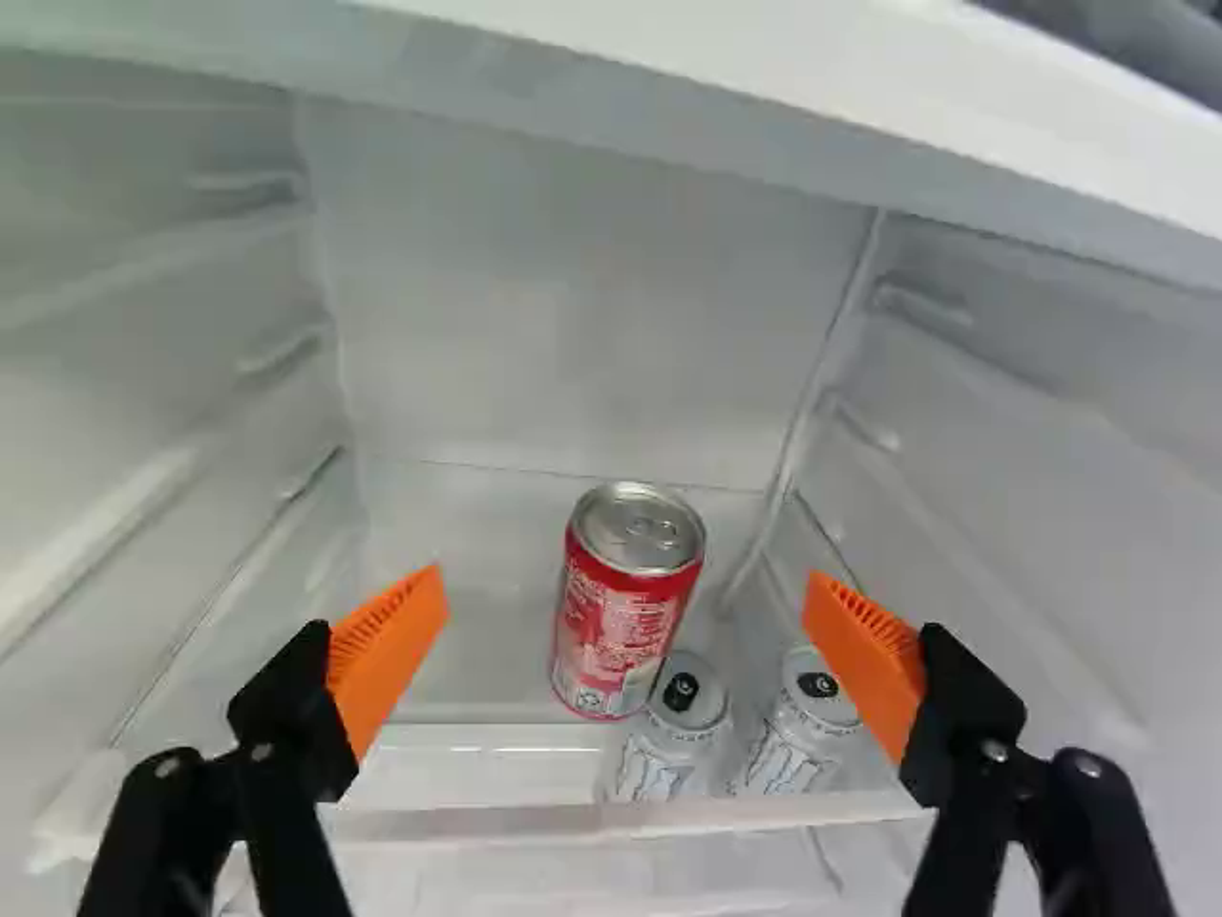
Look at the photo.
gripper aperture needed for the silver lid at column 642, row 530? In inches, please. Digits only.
2.1
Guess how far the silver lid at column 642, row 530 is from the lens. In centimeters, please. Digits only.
18.5
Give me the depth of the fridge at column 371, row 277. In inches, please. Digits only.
12.2
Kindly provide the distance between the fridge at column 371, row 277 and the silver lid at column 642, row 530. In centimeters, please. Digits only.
27.3
